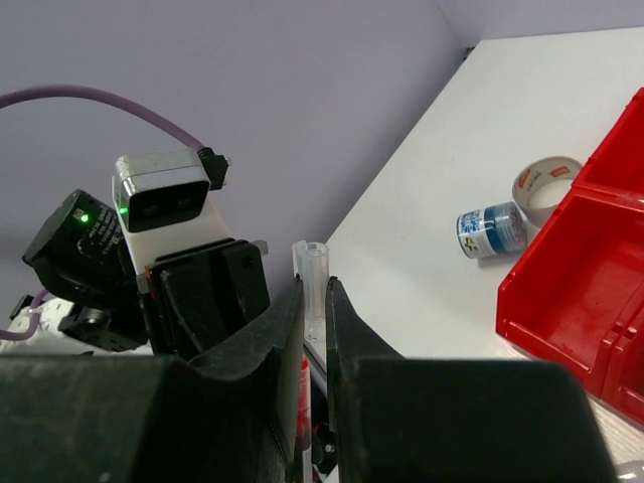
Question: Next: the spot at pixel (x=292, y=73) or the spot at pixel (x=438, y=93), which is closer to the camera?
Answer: The spot at pixel (x=292, y=73).

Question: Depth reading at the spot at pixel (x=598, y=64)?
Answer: 59.3 cm.

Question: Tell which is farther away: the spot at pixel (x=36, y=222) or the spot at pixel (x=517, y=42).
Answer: The spot at pixel (x=517, y=42).

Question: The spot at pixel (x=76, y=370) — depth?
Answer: 3.3 cm.

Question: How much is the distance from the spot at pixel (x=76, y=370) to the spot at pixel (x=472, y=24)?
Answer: 95.1 cm.

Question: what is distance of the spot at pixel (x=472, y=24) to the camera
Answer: 80.8 cm.

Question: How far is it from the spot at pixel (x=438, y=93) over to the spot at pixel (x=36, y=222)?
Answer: 81.8 cm.

